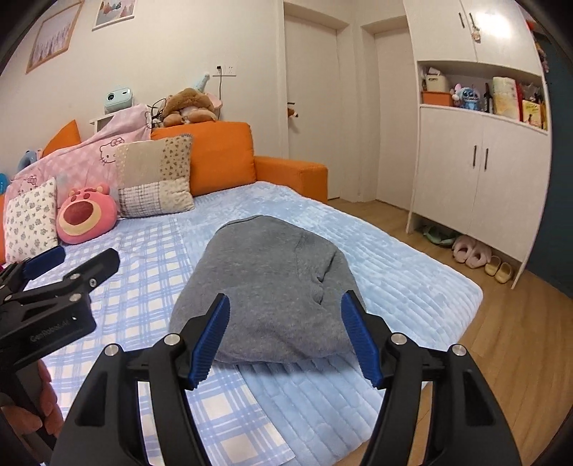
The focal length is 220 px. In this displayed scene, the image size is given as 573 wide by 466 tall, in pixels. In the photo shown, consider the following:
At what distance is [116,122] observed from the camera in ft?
2.625

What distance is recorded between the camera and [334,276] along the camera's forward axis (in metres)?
0.324

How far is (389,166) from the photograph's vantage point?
2039 mm

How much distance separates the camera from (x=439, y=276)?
1.159 feet

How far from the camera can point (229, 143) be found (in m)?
1.087

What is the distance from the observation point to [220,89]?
118.7 cm

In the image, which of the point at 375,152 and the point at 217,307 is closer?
the point at 217,307

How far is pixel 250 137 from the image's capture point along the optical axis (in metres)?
1.169

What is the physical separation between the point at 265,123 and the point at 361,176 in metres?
1.153

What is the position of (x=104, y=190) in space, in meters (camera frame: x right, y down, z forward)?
(-0.832, -0.221, 0.735)

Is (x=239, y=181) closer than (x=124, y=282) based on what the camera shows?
No

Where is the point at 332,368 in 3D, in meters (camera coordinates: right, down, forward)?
(0.057, 0.158, 0.232)

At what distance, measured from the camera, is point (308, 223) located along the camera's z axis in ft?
1.902

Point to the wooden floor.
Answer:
(519, 341)

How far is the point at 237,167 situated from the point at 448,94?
143.8 centimetres

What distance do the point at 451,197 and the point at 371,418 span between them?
1464 millimetres

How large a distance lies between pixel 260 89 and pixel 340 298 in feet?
5.213

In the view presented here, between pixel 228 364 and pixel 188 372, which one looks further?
pixel 228 364
